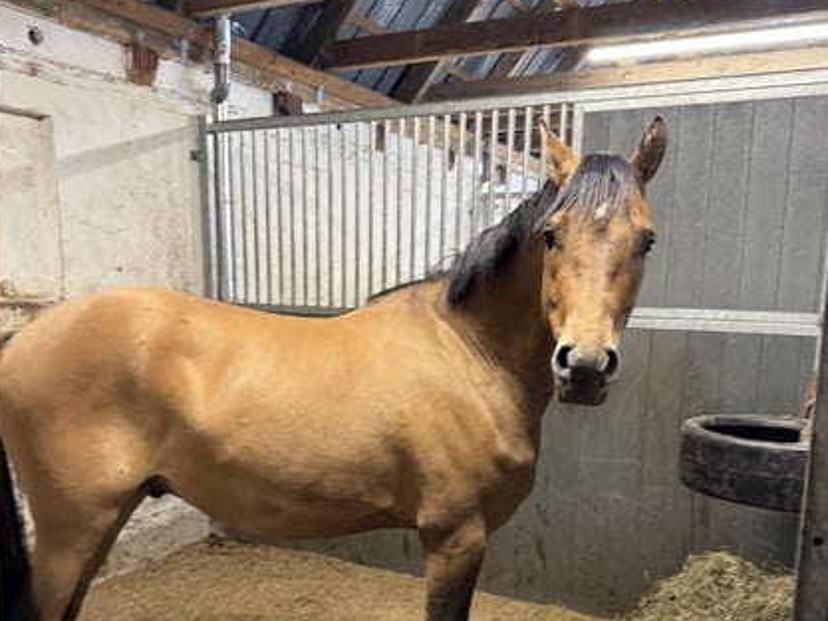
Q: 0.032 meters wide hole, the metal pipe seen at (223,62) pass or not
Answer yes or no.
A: no
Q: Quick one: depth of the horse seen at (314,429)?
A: approx. 2.15 meters
